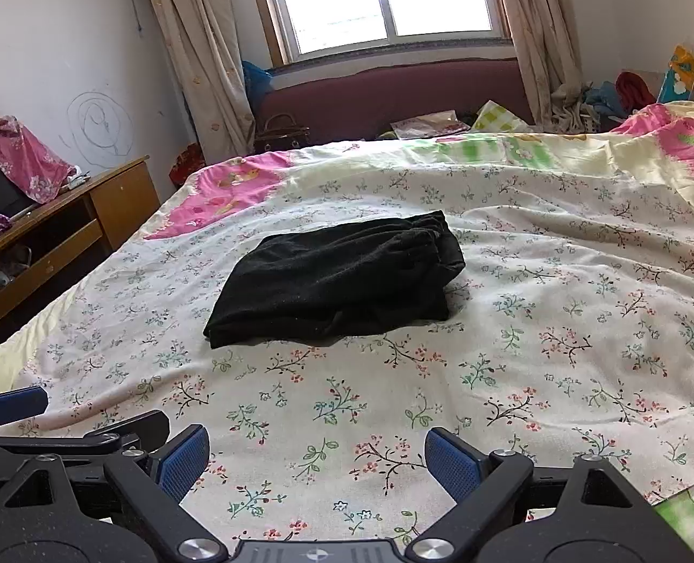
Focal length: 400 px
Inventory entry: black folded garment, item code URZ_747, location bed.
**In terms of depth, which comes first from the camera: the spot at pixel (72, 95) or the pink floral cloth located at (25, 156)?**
pink floral cloth located at (25, 156)

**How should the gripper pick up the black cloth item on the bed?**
Grip it gently through all its layers and lift it slowly so it stays folded.

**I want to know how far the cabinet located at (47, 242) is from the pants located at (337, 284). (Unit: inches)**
47.9

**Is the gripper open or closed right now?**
It is open

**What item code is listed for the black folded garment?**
URZ_747

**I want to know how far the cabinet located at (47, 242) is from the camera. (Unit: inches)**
41.3

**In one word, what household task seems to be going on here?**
Folding

